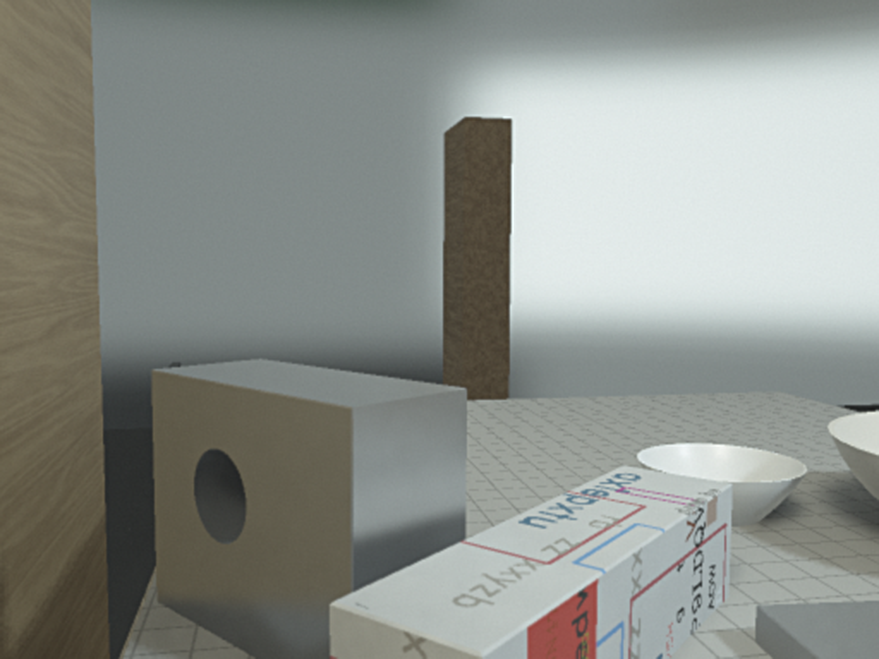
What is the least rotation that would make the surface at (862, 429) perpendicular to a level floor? 26°
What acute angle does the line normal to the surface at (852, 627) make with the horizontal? 90°
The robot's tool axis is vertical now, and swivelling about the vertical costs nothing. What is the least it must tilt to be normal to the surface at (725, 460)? 57°
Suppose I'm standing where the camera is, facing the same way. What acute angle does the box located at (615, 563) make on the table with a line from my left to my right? 53°
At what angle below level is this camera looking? 5°
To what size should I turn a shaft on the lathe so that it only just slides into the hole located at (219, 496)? 3.3 cm
